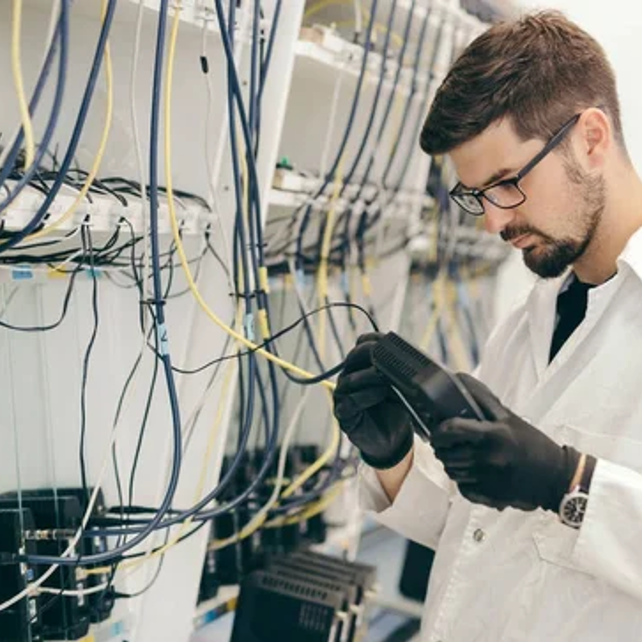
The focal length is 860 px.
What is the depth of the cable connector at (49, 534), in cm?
142.6
